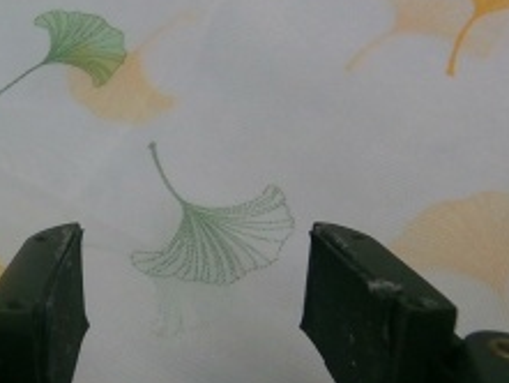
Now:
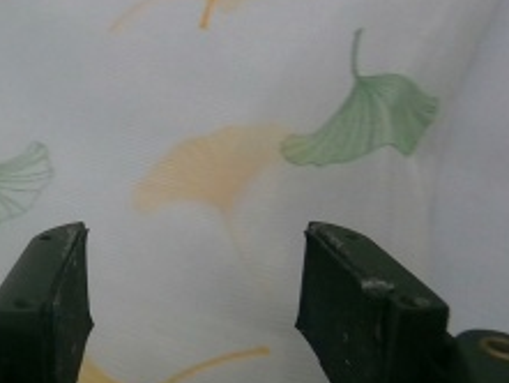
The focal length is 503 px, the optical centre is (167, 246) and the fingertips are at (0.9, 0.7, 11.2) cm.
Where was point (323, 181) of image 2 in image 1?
out of view
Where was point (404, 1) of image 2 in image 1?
out of view
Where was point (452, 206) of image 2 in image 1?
out of view
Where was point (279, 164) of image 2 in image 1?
out of view
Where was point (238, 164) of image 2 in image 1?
out of view
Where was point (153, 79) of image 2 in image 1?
[397, 128]
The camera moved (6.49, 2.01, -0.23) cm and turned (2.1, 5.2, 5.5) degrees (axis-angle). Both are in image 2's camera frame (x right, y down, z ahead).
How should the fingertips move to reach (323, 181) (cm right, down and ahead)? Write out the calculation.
Same point in image 1: out of view, so can't triangulate
Depth ≈ 15.4 cm
Right of the camera = (x − centre x) × depth / focal length = (323 − 167) × 15.4 / 503 = 4.8 cm
Down from the camera = (y − centre y) × depth / focal length = (181 − 246) × 15.4 / 503 = -2.0 cm
From the fingertips = (right, down, depth) − fingertips = (4.8, -2.0, 15.4) − (0.9, 0.7, 11.2) = (3.9, -2.7, 4.2) cm
Between the fingers? no
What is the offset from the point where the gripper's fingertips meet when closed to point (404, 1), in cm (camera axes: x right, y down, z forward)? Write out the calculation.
Same point in image 1: out of view, so can't triangulate
Depth ≈ 18.1 cm
Right of the camera = (x − centre x) × depth / focal length = (404 − 167) × 18.1 / 503 = 8.5 cm
Down from the camera = (y − centre y) × depth / focal length = (1 − 246) × 18.1 / 503 = -8.8 cm
From the fingertips = (right, down, depth) − fingertips = (8.5, -8.8, 18.1) − (0.9, 0.7, 11.2) = (7.6, -9.5, 6.9) cm
Between the fingers? no
